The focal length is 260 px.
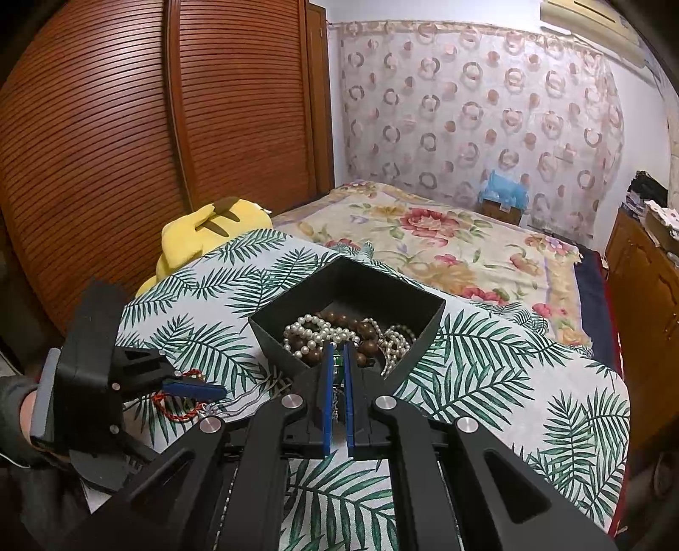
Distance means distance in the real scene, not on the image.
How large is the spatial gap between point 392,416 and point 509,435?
0.604ft

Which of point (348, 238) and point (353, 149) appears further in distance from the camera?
point (353, 149)

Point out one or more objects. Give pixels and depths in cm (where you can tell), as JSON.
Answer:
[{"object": "slatted wardrobe", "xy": [127, 149]}, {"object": "yellow plush toy", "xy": [203, 237], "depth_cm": 65.8}, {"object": "floral bed", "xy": [446, 250], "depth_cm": 92.9}]

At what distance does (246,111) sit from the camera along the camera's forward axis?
85.4 cm

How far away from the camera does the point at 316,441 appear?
2.60 inches

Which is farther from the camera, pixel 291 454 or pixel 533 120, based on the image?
pixel 533 120

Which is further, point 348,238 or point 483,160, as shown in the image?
point 483,160

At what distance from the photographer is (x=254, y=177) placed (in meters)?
1.038

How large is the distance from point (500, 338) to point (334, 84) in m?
2.341

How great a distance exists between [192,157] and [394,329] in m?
0.915

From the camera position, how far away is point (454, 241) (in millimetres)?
984

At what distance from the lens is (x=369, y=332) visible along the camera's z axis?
246 millimetres

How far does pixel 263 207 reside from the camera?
1144 mm

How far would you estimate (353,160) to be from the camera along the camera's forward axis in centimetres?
217.6

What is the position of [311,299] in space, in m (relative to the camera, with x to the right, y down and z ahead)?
(-0.028, 0.015, 0.280)

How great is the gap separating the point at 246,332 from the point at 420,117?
6.696 feet

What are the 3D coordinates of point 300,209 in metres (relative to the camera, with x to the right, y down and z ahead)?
(-0.168, -0.346, 1.142)

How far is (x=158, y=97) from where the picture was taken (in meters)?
0.555
